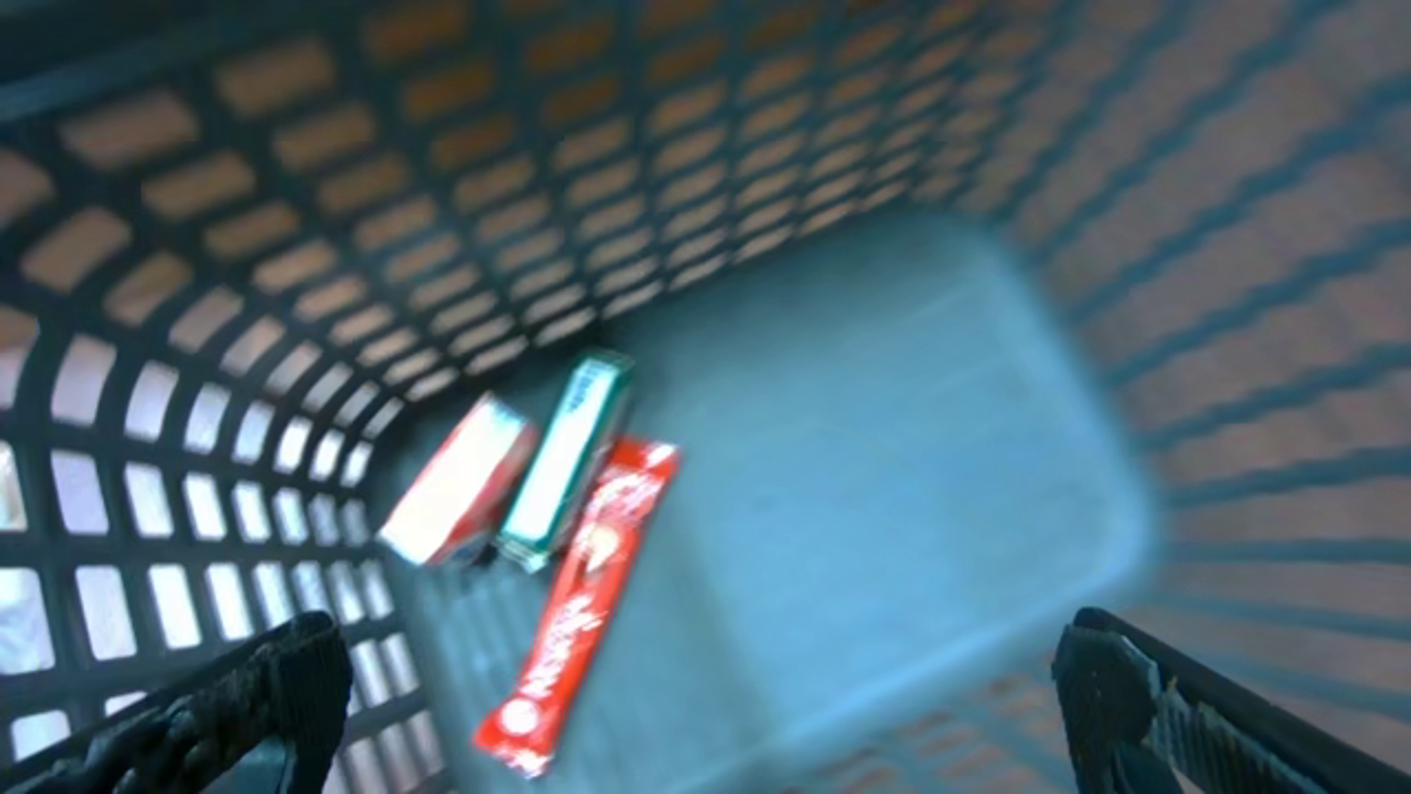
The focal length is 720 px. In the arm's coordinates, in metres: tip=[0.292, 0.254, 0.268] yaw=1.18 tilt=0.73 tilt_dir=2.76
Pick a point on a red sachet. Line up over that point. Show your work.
Red sachet: pixel (516, 735)
Spot straight below the gripper: (709, 615)
Offset right in the image ≈ -0.086 m
Offset up in the image ≈ -0.053 m
Image right, in the arm's axes = (cos(yaw), sin(yaw)) = (cos(1.18), sin(1.18)) = (0.381, 0.925)
Image up, in the arm's axes = (-sin(yaw), cos(yaw)) = (-0.925, 0.381)
Move = offset right × image right + offset up × image up = -0.086 × (0.381, 0.925) + (-0.053) × (-0.925, 0.381) = (0.016, -0.100) m
New position = tip + move = (0.292, 0.254) + (0.016, -0.100) = (0.308, 0.154) m
Length of the move = √(0.016² + (-0.100)²) = 0.101 m
Lined up before moving (within 0.02 m)? 0.101 ≥ 0.02, so no
